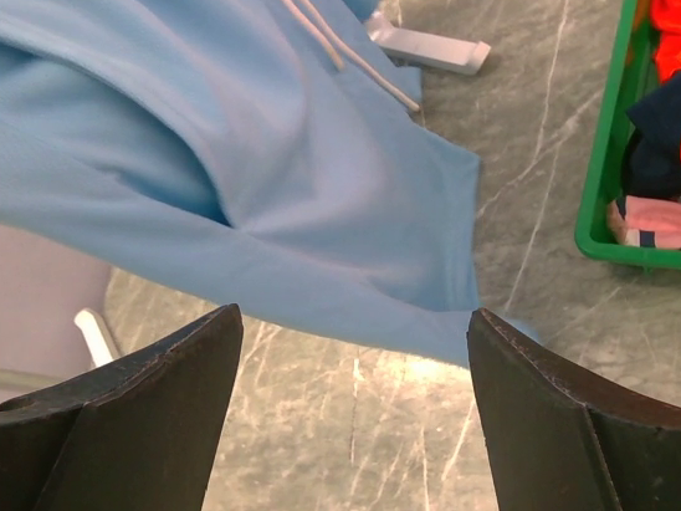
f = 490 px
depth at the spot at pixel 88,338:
778 mm
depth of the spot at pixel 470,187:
494 mm
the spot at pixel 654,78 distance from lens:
419 mm
